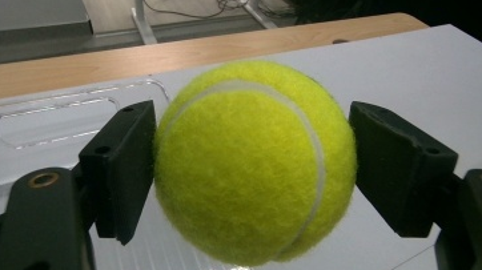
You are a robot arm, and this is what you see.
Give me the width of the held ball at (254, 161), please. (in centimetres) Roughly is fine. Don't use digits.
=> Seven centimetres
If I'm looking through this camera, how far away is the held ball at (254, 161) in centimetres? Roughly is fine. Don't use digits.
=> Eight centimetres
